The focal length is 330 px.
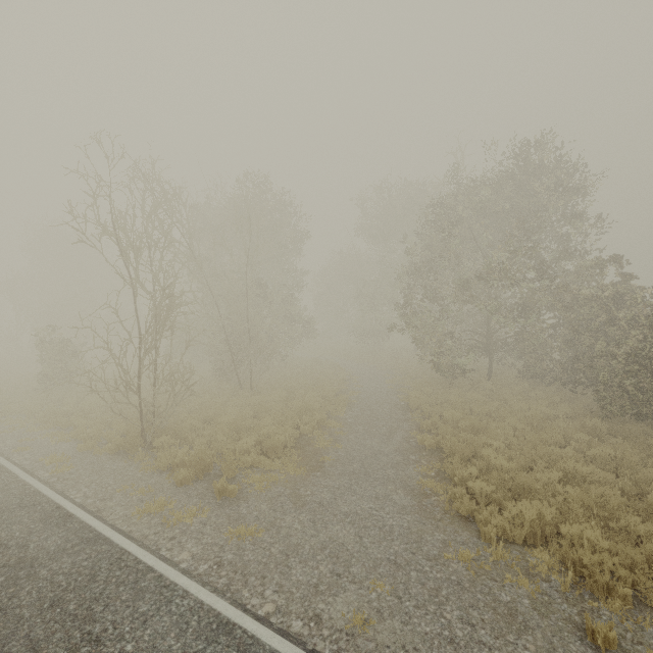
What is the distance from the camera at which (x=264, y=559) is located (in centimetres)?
572

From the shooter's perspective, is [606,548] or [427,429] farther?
[427,429]

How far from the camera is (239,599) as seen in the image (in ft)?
16.0

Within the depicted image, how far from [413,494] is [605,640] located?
162 inches

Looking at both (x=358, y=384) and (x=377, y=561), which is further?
(x=358, y=384)

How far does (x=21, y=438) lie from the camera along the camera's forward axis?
11672mm

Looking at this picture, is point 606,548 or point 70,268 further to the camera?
point 70,268

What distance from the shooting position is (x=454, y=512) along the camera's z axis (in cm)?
724

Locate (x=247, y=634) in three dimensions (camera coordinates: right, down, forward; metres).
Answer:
(-1.02, 3.98, 4.23)

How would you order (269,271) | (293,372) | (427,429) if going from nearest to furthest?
(427,429)
(293,372)
(269,271)

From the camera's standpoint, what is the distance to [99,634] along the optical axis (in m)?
4.20

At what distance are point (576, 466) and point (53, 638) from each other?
33.7ft

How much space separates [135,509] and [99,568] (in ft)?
6.56

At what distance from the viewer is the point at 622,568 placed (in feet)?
15.9

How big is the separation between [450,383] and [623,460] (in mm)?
8947

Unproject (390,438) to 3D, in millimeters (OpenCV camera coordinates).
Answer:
(2252, 3946, 11531)

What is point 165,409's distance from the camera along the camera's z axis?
1072 cm

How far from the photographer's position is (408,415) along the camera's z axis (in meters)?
13.9

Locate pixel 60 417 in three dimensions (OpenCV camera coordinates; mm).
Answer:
(-10513, 3612, 12914)

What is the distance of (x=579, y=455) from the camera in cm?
912

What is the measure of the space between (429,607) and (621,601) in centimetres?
279

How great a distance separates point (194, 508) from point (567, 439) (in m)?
11.5

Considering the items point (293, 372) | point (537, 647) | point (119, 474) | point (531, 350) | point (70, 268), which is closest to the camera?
point (537, 647)
